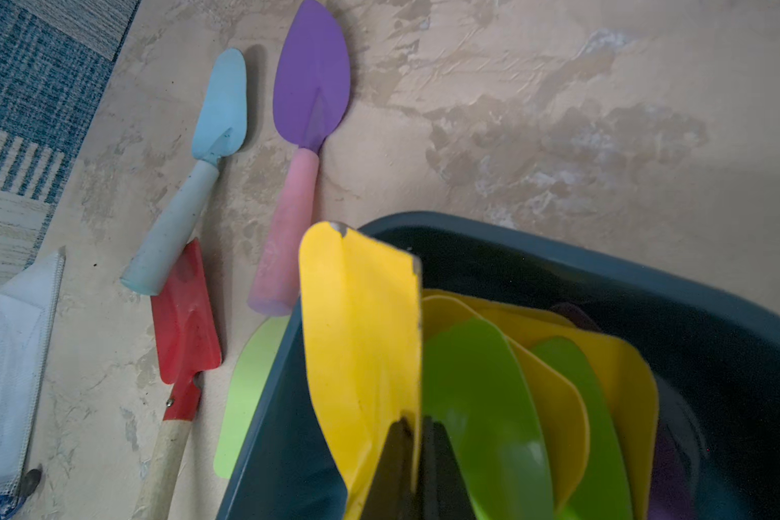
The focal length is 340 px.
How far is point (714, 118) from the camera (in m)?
0.14
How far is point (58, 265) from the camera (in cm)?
39.6
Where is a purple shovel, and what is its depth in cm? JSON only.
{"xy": [311, 91], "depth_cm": 25.3}
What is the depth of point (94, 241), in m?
0.38
